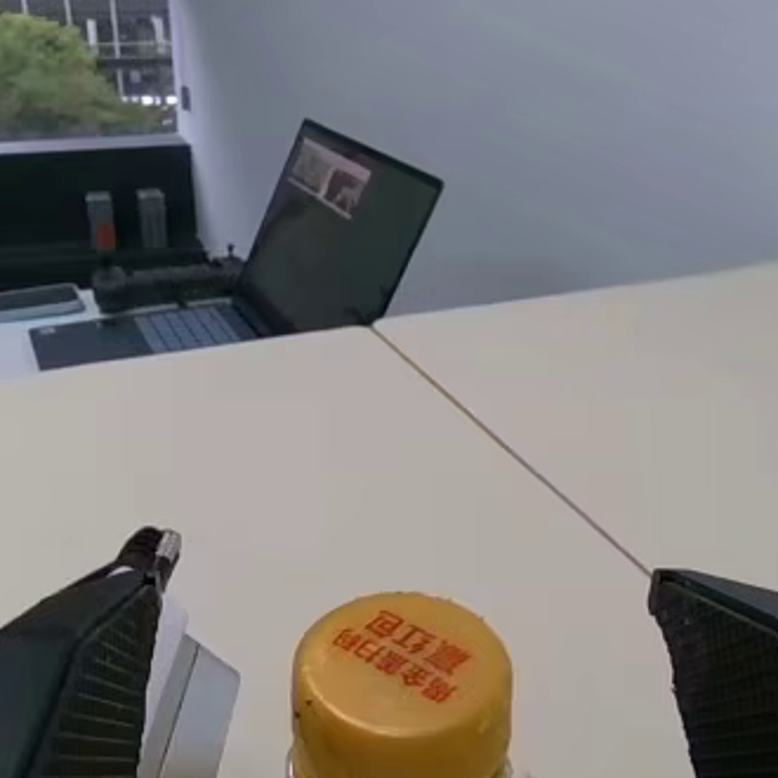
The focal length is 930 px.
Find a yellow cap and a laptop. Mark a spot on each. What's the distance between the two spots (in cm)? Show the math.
Yellow cap: at (399, 675), depth ≈ 11.0 cm
Laptop: at (347, 218), depth ≈ 91.3 cm
Offset in the image plane ≈ 31.1 cm
Depth offset = 91.3 − 11.0 = 80.3 cm
Straight-line distance = √(offset in the image plane² + depth offset²) = √(31.1² + 80.3²) = 86.1 cm
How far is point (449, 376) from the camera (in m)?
0.568
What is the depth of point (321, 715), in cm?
10.7
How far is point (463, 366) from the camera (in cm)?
58.2
